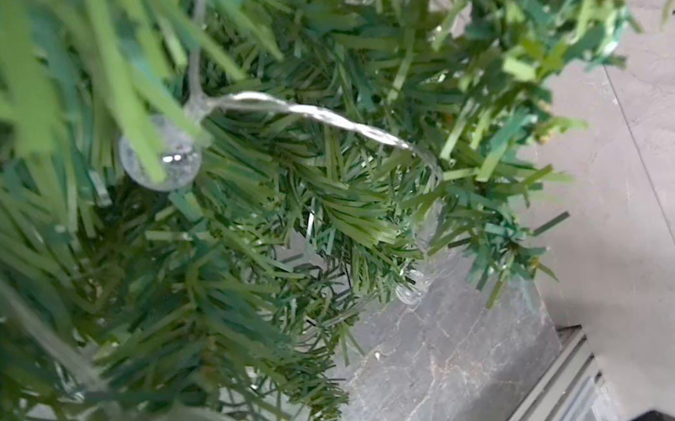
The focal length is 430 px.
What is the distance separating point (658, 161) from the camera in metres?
0.489

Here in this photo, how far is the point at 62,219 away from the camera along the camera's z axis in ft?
0.358

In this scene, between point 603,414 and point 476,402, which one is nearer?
point 476,402

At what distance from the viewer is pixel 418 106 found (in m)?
0.102

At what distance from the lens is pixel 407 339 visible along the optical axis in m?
0.440

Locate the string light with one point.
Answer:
[314, 114]

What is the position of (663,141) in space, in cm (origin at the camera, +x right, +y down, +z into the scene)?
(40.8, -8.2, 48.1)

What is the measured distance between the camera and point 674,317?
1.668ft

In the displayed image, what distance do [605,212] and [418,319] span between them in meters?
0.326

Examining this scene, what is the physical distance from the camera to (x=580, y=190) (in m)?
0.578

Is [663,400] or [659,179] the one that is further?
[663,400]

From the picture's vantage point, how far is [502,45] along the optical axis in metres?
0.079

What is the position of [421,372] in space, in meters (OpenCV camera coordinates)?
(0.090, 0.160, 0.435)

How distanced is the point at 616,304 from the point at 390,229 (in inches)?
22.70

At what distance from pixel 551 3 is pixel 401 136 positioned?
1.79 inches

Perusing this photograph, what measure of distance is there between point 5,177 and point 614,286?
2.194 ft

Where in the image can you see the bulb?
(155,162)

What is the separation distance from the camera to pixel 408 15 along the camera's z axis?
92mm

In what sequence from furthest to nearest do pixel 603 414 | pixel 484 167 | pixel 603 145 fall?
1. pixel 603 414
2. pixel 603 145
3. pixel 484 167
